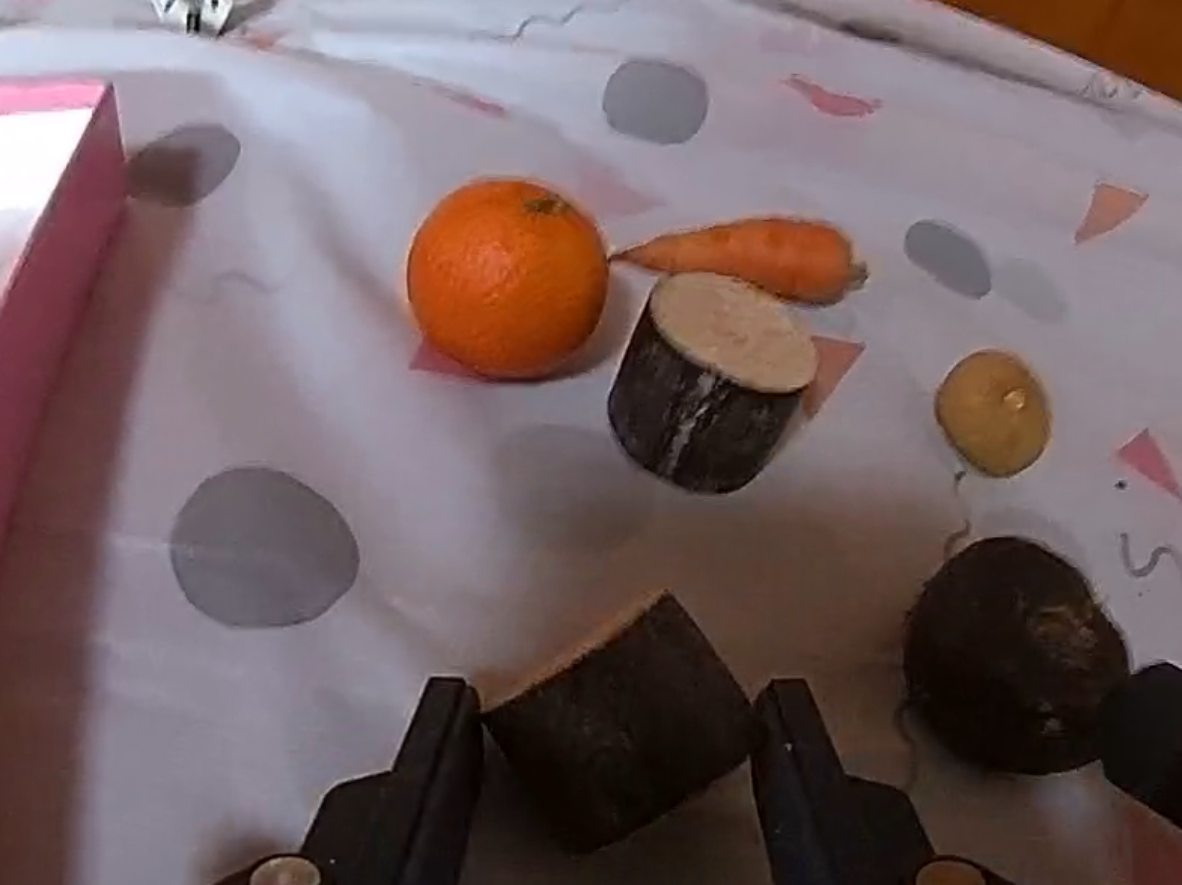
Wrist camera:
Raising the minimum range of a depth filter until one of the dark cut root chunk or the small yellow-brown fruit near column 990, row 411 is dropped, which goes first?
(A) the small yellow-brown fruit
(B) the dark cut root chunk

B

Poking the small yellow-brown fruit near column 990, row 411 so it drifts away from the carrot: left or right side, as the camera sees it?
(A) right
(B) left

B

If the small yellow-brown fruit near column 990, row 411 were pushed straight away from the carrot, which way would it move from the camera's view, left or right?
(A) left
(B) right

B

